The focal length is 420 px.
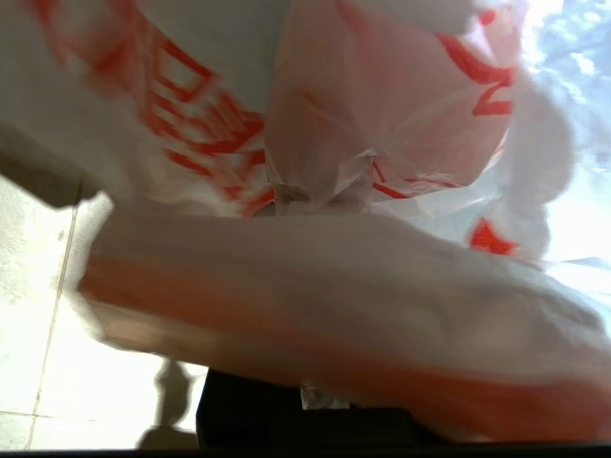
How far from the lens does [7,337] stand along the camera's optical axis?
0.353 metres

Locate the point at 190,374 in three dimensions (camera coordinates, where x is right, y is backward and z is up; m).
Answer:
(-0.123, -0.434, -0.156)

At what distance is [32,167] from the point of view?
31.3cm

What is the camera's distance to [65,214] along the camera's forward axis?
33.3cm

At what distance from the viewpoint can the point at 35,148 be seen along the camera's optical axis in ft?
1.015

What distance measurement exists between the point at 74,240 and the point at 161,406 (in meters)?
0.208

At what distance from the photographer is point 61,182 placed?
1.063 ft

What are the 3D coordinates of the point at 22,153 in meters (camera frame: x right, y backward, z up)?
(-0.222, -0.308, 0.059)

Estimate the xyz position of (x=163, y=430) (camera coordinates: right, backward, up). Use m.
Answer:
(-0.158, -0.444, -0.223)

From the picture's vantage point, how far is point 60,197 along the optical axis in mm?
327

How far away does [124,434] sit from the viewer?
43.1cm

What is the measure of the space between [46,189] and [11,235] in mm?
50

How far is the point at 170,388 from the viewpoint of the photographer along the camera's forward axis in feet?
1.410

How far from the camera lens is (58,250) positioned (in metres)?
0.341
